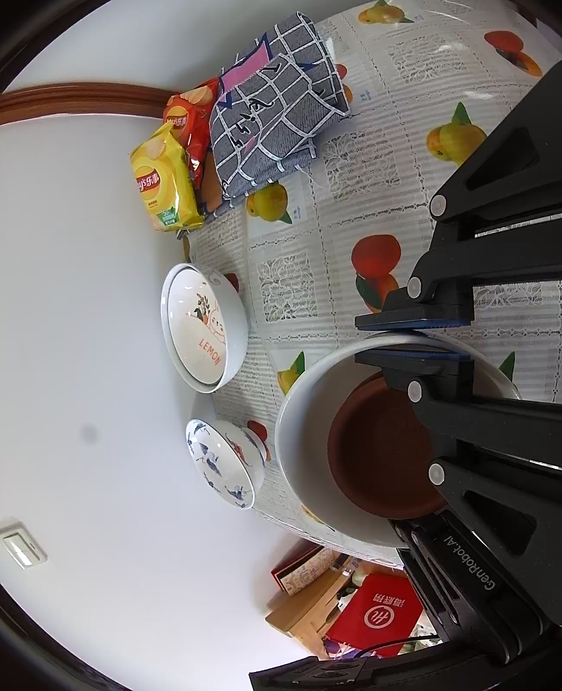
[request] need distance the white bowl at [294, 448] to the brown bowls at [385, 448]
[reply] 4.8 centimetres
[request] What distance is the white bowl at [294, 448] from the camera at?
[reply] 13.4 centimetres
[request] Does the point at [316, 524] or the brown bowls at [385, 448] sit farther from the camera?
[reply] the point at [316, 524]
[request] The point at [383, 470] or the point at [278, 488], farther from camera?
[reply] the point at [278, 488]
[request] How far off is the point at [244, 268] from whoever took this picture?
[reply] 35.7 centimetres
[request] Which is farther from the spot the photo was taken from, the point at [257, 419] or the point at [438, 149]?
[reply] the point at [257, 419]
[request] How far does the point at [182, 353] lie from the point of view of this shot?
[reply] 43.1 centimetres
